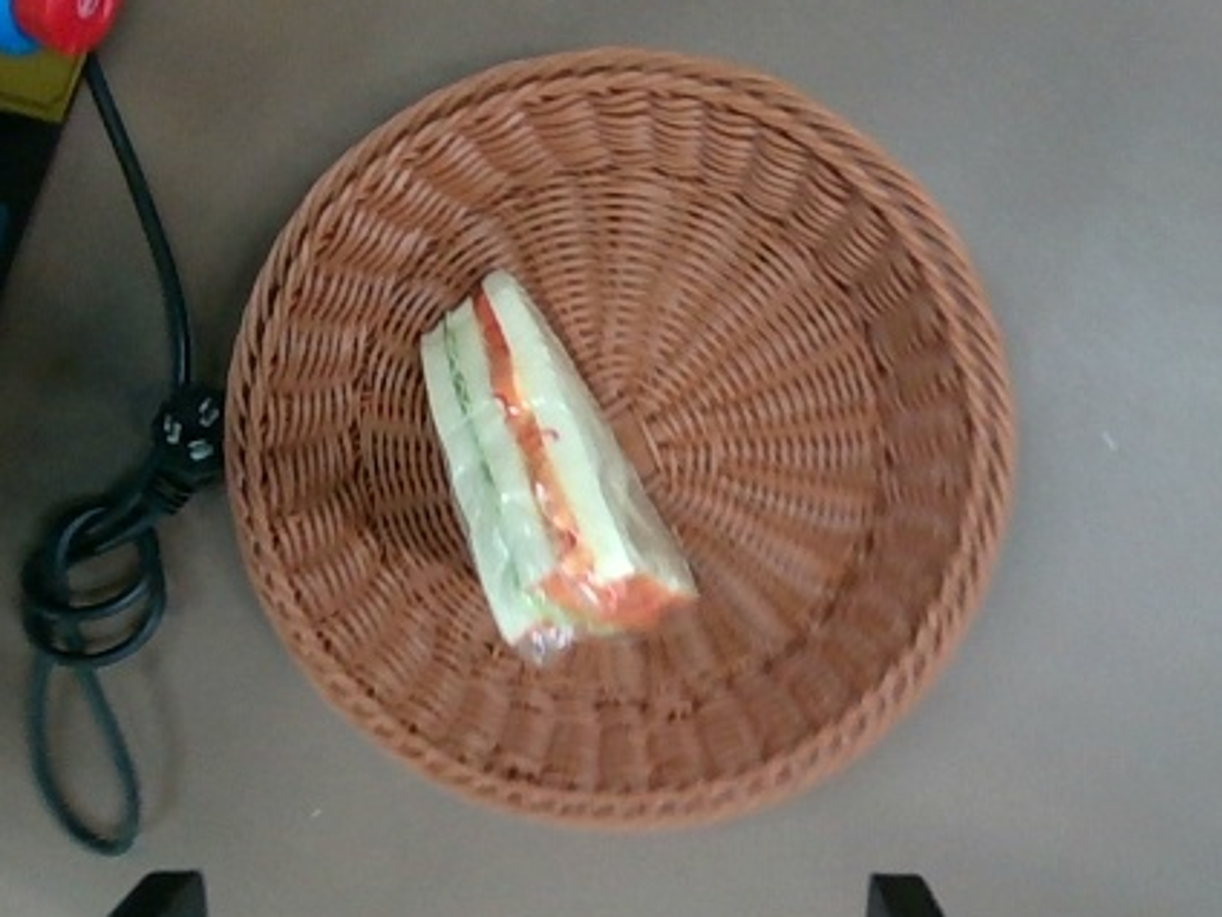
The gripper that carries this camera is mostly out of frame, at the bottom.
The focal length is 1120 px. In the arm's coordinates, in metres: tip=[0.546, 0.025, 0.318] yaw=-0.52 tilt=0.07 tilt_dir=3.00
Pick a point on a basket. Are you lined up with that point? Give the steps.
Basket: pixel (768, 307)
Where the gripper would land: (624, 582)
Gap right in the picture ~ 0.051 m
Gap up in the picture ~ 0.084 m
Picture right, in the arm's axes = (cos(yaw), sin(yaw)) = (cos(-0.52), sin(-0.52)) = (0.868, -0.497)
Picture up, in the arm's axes = (-sin(yaw), cos(yaw)) = (0.497, 0.868)
Move = gap right * picture right + gap up * picture up = 0.051 * (0.868, -0.497) + 0.084 * (0.497, 0.868) = (0.086, 0.048) m
Goal = tip + move = (0.546, 0.025) + (0.086, 0.048) = (0.632, 0.073) m
Distance to move = sqrt(0.086**2 + 0.048**2) = 0.098 m
Lined up (within 0.02 m)? 0.098 >= 0.02, so no
